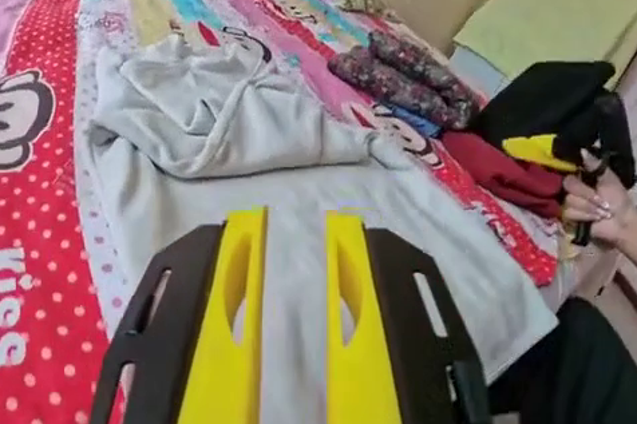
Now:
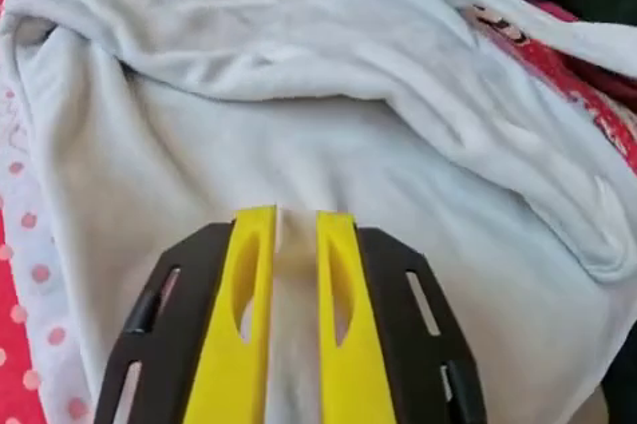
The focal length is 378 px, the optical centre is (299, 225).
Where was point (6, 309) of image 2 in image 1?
[86, 284]
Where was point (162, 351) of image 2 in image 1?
on the gripper
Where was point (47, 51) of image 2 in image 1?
[113, 151]
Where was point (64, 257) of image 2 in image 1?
[126, 262]
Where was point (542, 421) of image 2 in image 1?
hidden
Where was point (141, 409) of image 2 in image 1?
on the gripper
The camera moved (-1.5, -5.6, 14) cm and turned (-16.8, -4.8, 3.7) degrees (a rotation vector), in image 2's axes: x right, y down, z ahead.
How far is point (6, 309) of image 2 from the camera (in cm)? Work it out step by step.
Same point in image 1: (86, 284)
Lens distortion: too large to triangulate
Estimated depth ≈ 12.1 cm
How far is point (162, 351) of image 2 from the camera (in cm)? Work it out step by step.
Same point in image 1: it moves with the camera, so can't triangulate
Estimated depth ≈ 7.7 cm
